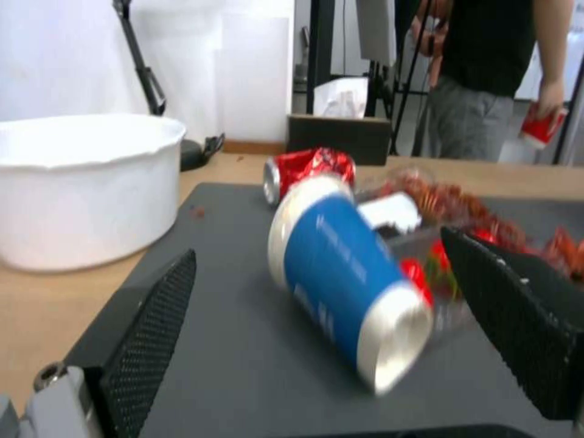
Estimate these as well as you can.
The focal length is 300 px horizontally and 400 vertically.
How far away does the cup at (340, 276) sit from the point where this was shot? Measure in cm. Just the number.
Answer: 19.8
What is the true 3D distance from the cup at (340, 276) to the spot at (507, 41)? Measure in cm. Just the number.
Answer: 121.3
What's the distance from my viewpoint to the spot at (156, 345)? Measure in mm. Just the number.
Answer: 87
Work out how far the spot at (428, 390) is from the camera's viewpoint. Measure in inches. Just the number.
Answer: 8.0
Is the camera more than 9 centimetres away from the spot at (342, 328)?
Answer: yes
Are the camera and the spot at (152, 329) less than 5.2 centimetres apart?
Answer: no
